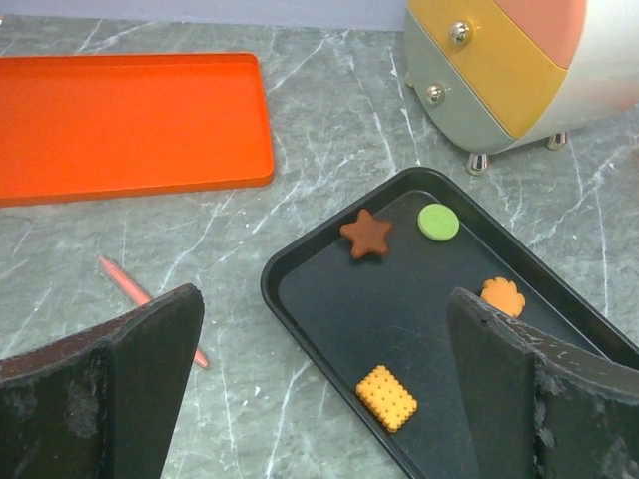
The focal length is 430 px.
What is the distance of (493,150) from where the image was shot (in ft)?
1.454

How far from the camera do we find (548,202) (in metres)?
0.490

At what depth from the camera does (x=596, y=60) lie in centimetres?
33.9

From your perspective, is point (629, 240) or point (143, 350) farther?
point (629, 240)

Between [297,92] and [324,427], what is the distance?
1.286ft

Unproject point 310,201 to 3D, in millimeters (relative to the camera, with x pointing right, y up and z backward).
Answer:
(-9, 41, -462)

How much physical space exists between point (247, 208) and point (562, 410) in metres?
0.403

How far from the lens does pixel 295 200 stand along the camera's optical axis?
1.513 ft

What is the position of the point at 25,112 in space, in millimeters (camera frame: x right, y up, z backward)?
(-325, 141, -489)

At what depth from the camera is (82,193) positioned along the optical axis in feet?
1.414

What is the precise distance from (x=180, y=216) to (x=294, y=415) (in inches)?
8.80

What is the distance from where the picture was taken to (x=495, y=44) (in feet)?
1.270

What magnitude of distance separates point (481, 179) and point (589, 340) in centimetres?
20.8

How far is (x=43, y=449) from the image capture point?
7.3 centimetres

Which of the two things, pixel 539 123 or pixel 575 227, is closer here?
pixel 539 123

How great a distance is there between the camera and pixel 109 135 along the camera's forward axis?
48.2cm

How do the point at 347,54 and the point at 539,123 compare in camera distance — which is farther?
the point at 347,54

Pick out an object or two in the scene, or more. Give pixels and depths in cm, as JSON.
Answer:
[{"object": "thin red stick", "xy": [128, 285], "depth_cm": 39.1}, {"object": "black tray", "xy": [418, 289], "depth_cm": 42.0}]
